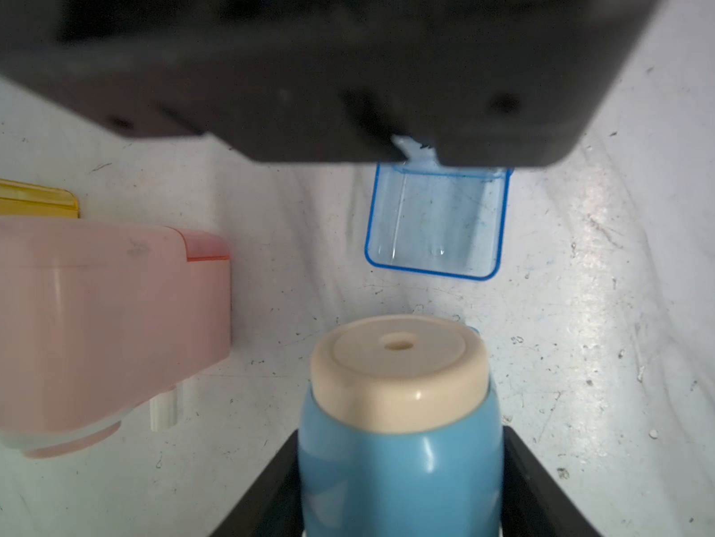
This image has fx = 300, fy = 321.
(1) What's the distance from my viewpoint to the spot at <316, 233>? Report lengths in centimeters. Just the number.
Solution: 15.3
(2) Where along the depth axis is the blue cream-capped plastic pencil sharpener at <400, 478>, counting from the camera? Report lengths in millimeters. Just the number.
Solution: 59
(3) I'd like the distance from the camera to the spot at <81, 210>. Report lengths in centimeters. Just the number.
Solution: 18.5
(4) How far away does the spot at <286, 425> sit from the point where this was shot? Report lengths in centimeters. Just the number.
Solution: 16.2
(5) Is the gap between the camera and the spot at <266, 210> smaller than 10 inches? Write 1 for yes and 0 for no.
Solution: 1
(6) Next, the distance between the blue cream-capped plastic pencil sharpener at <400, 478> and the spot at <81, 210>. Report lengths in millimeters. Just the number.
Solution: 218
